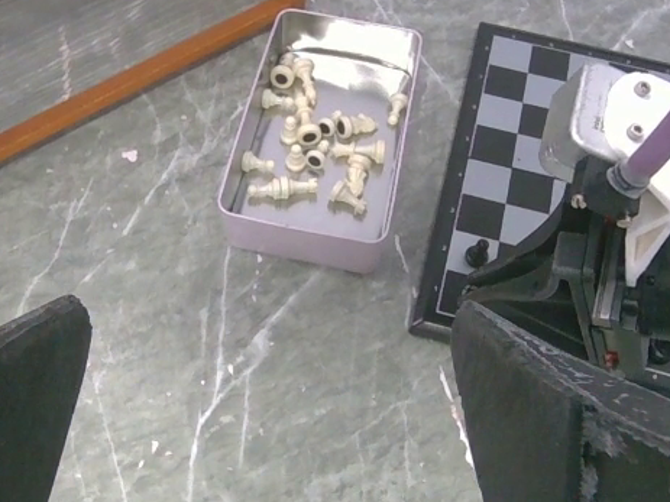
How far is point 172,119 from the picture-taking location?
19.52 inches

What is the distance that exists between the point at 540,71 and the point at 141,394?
39.7cm

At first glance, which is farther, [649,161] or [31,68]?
[31,68]

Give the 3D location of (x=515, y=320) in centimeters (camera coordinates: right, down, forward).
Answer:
(9.8, 3.8, 35.0)

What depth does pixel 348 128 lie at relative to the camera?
481mm

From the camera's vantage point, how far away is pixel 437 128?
507 mm

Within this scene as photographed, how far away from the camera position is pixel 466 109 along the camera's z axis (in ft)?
1.63

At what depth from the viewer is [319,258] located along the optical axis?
1.441 ft

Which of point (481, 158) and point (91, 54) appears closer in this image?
point (481, 158)

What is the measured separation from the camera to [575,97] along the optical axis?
0.24 meters

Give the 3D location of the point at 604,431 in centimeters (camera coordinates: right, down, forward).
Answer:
(3.4, 2.3, 8.1)

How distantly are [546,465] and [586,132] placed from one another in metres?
0.16

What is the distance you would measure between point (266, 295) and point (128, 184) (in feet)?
0.46

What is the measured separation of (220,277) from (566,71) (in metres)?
0.33

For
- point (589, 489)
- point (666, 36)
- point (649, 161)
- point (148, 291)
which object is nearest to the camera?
point (589, 489)

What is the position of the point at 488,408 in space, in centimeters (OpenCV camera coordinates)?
(3.0, 3.1, 12.4)

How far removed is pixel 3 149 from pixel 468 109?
1.177 feet

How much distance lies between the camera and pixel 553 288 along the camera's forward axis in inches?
11.56

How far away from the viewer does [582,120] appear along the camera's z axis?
23.3 centimetres

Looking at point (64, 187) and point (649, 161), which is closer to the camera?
point (649, 161)

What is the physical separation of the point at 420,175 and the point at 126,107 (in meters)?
0.24

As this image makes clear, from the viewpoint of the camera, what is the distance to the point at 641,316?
27.4 centimetres

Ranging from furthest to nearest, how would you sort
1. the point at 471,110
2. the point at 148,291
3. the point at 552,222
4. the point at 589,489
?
the point at 471,110 > the point at 148,291 > the point at 552,222 > the point at 589,489
